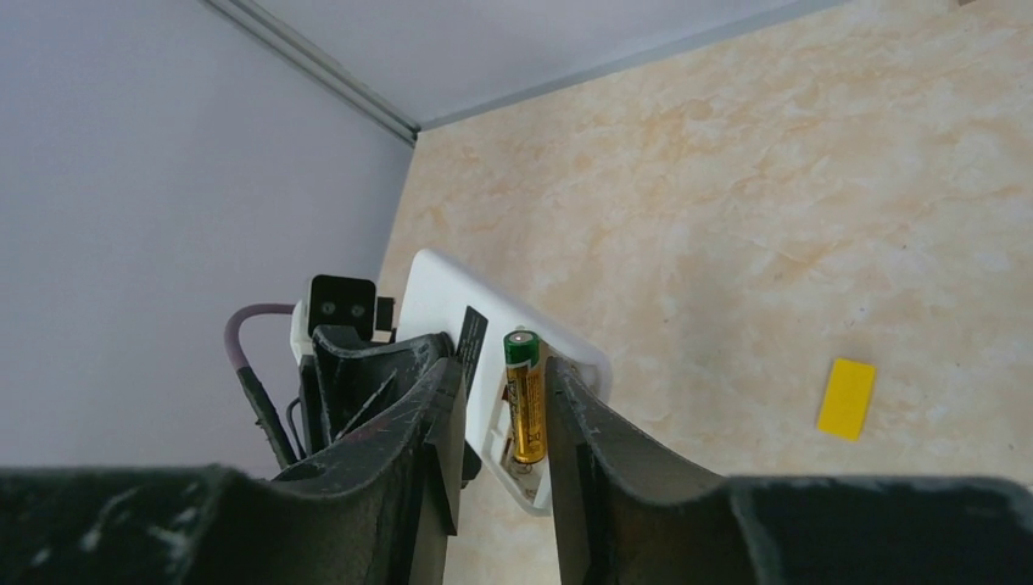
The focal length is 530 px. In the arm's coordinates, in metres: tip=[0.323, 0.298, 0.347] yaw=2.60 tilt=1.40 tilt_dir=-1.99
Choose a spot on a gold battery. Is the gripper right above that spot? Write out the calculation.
Gold battery: pixel (525, 377)
Going straight down, the gripper lands at: (517, 375)
Gap right in the image ≈ 0.001 m
Gap up in the image ≈ 0.000 m
Image right, in the arm's axes = (cos(yaw), sin(yaw)) = (cos(2.60), sin(2.60)) = (-0.857, 0.516)
Image up, in the arm's axes = (-sin(yaw), cos(yaw)) = (-0.516, -0.857)
Move = gap right × image right + gap up × image up = 0.001 × (-0.857, 0.516) + 0.000 × (-0.516, -0.857) = (-0.001, 0.001) m
Goal = tip + move = (0.323, 0.298) + (-0.001, 0.001) = (0.322, 0.299) m
Length of the move = √((-0.001)² + 0.001²) = 0.001 m
Lined up (within 0.02 m)? 0.001 < 0.02, so yes
